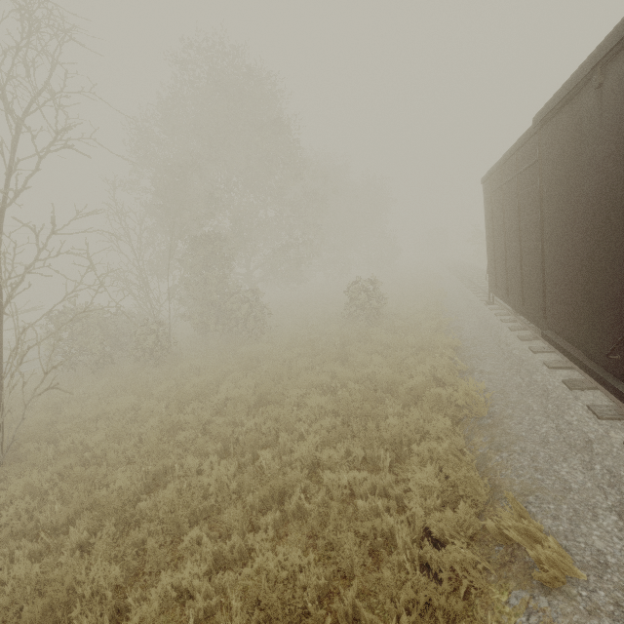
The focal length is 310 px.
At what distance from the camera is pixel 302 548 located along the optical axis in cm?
407

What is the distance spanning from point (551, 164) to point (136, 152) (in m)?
23.3

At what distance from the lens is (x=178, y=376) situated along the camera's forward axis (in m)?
11.3

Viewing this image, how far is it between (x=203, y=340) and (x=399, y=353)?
1097 centimetres

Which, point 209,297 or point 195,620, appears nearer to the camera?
point 195,620

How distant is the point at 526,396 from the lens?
242 inches

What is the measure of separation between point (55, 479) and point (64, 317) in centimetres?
1045

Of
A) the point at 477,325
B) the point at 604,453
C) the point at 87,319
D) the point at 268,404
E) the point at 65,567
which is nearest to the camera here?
the point at 65,567

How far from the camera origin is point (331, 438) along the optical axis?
6.01 meters

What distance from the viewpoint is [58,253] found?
7.99 m

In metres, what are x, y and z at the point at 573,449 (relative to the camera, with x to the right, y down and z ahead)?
(3.78, 1.99, 4.51)

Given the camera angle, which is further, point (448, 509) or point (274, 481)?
point (274, 481)

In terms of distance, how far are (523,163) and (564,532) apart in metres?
6.13

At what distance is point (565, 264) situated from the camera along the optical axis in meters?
4.68

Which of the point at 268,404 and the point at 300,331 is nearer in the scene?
the point at 268,404

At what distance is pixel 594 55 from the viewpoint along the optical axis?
3.20 meters

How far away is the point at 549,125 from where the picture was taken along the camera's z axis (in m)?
4.79

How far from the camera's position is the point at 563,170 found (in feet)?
14.7

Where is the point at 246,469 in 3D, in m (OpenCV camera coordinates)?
(-1.24, 2.97, 5.88)

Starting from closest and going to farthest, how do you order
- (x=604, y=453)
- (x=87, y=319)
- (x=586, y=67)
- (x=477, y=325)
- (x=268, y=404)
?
1. (x=586, y=67)
2. (x=604, y=453)
3. (x=268, y=404)
4. (x=477, y=325)
5. (x=87, y=319)

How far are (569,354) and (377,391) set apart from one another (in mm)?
4288

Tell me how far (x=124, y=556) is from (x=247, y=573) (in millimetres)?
1832
